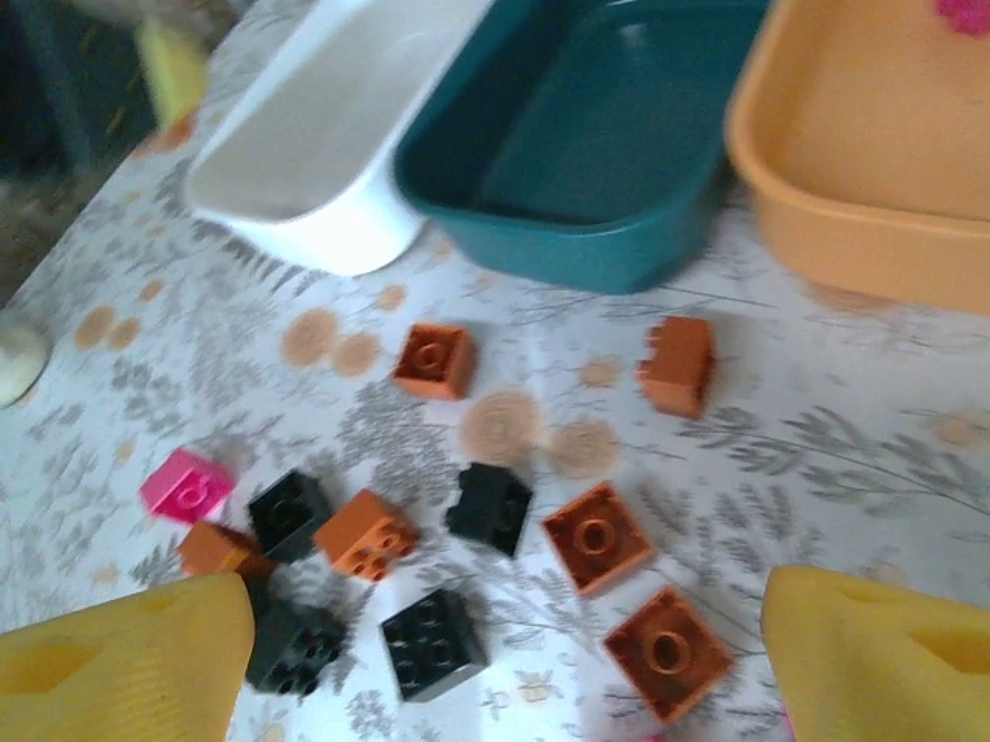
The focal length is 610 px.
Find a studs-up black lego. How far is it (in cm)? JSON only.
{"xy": [430, 640], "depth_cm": 23.2}
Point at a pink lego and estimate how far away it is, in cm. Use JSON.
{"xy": [187, 486], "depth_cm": 31.5}
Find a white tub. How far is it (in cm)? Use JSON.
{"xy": [294, 170], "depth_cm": 43.6}
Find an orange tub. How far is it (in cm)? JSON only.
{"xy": [857, 124], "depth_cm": 28.5}
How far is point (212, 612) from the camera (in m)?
0.083
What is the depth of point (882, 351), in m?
0.240
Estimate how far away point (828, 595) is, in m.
0.078
